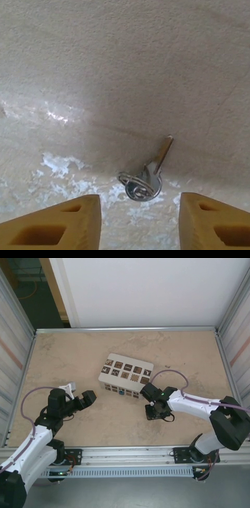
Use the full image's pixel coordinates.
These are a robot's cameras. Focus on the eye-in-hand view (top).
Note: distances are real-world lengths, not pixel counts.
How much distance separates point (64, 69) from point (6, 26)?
0.080 ft

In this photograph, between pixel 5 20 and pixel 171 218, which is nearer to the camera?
pixel 5 20

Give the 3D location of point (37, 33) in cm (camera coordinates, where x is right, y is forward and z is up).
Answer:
(-3.0, 9.6, 3.1)

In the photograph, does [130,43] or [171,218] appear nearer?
[130,43]

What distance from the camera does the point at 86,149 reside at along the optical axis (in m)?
0.111

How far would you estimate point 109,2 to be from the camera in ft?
0.289

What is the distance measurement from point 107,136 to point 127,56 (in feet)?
0.103

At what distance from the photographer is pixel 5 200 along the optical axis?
0.420ft

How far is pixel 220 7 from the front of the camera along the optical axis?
0.274ft

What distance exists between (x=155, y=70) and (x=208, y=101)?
0.021 metres

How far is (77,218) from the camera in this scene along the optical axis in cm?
7.7

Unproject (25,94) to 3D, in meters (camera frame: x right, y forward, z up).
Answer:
(-0.037, 0.106, 0.011)

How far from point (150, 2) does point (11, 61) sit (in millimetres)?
53

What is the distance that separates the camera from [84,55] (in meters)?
0.097

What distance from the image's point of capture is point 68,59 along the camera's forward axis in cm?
9.8

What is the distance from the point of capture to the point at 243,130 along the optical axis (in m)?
0.098

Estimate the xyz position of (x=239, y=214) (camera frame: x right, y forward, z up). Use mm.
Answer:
(31, 76, -24)

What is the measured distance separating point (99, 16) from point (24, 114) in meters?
0.047

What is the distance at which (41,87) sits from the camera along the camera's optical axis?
104 mm

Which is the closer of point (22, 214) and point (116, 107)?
point (116, 107)

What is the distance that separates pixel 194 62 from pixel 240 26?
0.059ft
